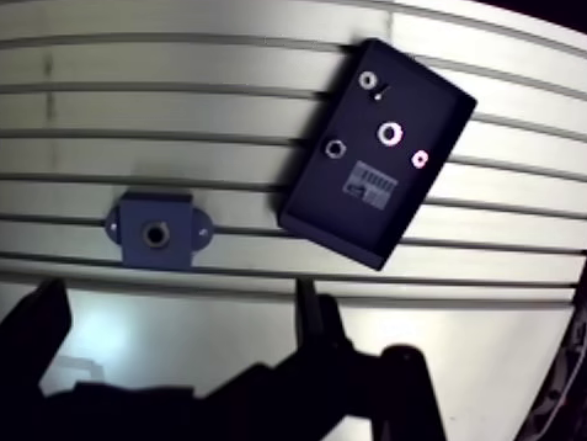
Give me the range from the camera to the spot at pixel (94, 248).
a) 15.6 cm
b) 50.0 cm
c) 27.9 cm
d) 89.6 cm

b) 50.0 cm

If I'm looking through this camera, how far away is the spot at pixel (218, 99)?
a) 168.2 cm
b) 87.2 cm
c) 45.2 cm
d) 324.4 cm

c) 45.2 cm

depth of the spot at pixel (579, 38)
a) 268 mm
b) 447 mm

b) 447 mm

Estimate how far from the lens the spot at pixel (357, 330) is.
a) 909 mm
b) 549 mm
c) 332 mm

b) 549 mm

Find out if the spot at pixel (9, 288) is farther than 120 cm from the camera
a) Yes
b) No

b) No

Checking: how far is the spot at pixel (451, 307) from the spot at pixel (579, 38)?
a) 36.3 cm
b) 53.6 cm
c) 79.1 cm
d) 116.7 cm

a) 36.3 cm

